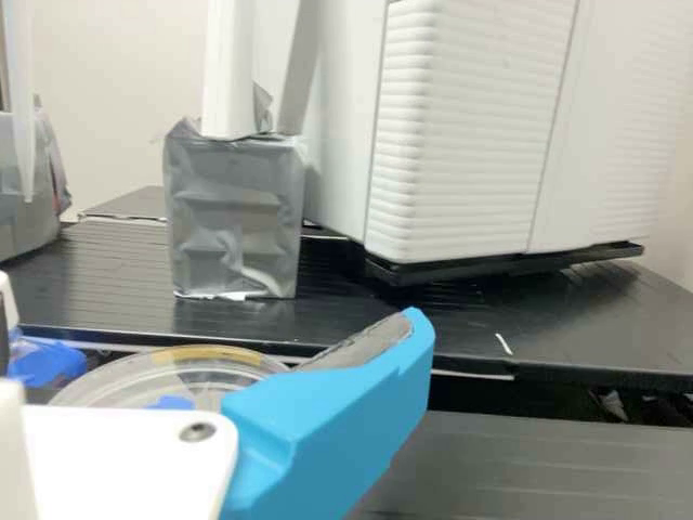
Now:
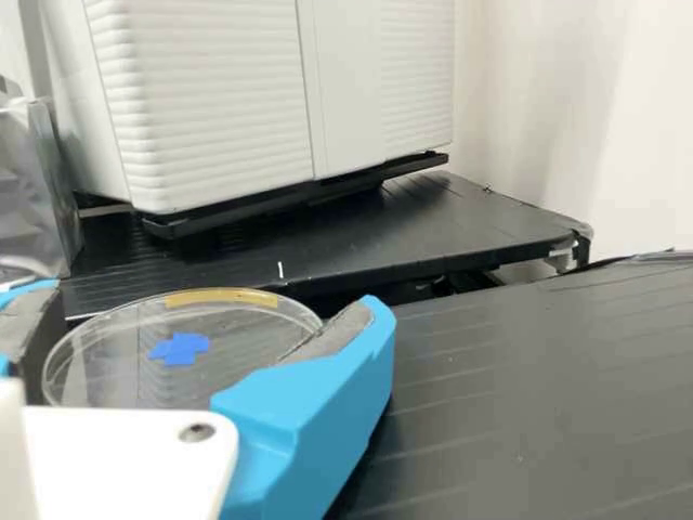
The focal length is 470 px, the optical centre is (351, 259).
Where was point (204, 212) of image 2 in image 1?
[426, 266]
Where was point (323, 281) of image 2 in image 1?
[552, 367]
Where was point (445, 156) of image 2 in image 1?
[640, 248]
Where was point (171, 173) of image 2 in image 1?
[416, 228]
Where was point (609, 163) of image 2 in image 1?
out of view
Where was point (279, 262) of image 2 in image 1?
[497, 334]
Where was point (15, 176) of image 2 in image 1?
[279, 202]
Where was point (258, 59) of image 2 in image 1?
[514, 134]
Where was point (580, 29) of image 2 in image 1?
out of view
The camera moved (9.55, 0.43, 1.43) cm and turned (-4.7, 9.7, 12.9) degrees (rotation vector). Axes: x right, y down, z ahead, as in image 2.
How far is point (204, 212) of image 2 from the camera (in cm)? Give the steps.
In image 1: (426, 266)
Lens distortion: small
Without the rotation = (426, 266) rotated by (4.7, -9.7, -12.9) degrees = (342, 220)
Shift in x = 342 - 204 = 138 px
Pixels from centre = 342 - 351 = -9 px
Depth = (focal length × move right - pixels from centre × move ahead) / shift = (470 × 9.55 - (-9) × 1.43) / 138 = (4488.5 - (-12.87)) / 138 = 4501.37 / 138 = 32.6 cm
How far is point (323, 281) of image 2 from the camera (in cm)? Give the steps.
In image 1: (552, 367)
Lens distortion: small
Without the rotation = (552, 367) rotated by (4.7, -9.7, -12.9) degrees = (475, 287)
Shift in x = 475 - 323 = 152 px
Pixels from centre = 475 - 351 = 124 px
Depth = (focal length × move right - pixels from centre × move ahead) / shift = (470 × 9.55 - 124 × 1.43) / 152 = (4488.5 - 177.32) / 152 = 4311.18 / 152 = 28.4 cm
